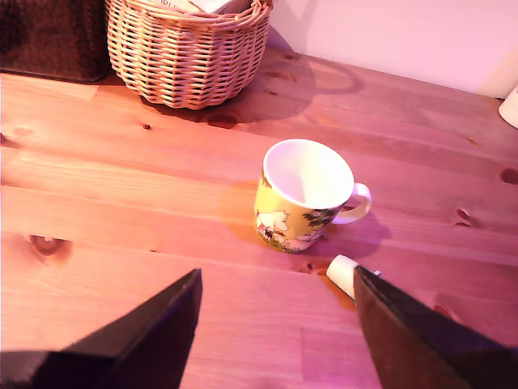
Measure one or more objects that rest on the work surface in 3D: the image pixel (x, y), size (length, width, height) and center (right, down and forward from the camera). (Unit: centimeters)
1. yellow mug: [303, 185], [9.9, 8.2, 7.9], [4.4, 1.0, 34.8] cm

